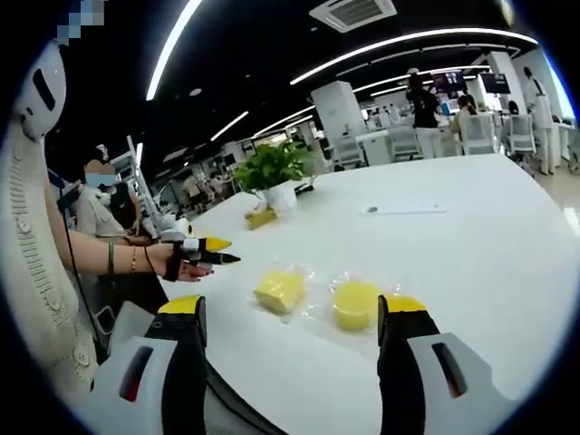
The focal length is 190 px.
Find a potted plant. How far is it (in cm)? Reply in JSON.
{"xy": [265, 174], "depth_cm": 75.9}
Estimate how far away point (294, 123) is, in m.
5.243
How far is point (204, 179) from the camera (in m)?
5.361
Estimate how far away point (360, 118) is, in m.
5.039
